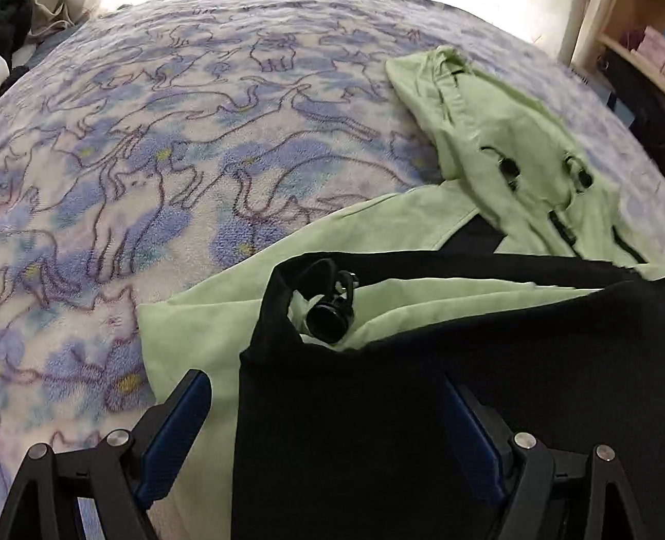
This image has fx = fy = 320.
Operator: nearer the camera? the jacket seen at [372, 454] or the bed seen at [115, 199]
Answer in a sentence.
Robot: The jacket is closer.
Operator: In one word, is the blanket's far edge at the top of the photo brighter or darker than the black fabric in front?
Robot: Brighter
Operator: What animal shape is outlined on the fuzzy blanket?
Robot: Cat shapes
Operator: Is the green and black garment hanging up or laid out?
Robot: It is laid out on the blanket.
